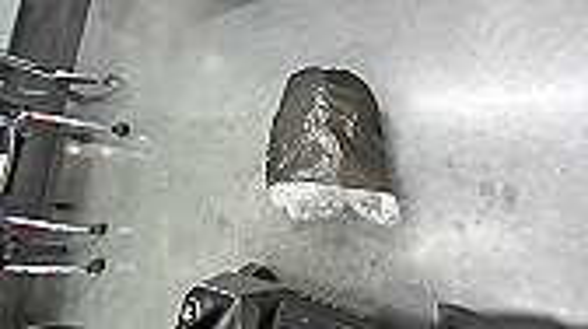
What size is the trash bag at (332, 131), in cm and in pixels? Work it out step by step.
Physical size ≈ 32.1 cm
Edges: (332, 71), (332, 215)
Size in pixels = 215 − 71 = 144 px
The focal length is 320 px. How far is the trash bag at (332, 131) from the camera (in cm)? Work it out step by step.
Distance = focal length × physical size ÷ size in pixels = 320 × 32.1 ÷ 144 = 71.3 cm
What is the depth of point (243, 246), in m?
1.019
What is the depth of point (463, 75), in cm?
73.4
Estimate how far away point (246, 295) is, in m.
0.666
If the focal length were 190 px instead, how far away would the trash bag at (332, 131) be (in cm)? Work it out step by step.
Distance = focal length × physical size ÷ size in pixels = 190 × 32.1 ÷ 144 = 42.4 cm
